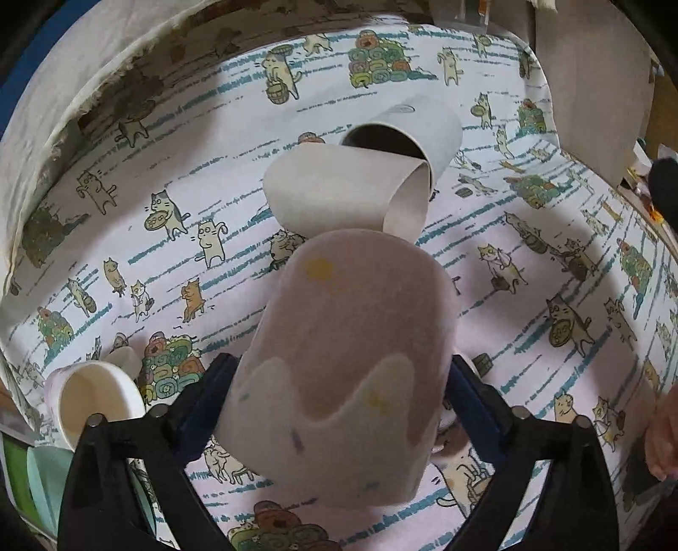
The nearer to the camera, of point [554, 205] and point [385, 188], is point [385, 188].
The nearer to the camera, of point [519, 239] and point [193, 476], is point [193, 476].
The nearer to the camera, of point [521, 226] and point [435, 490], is point [435, 490].
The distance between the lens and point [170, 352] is 17.2cm.
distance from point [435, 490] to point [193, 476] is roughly 14.9cm
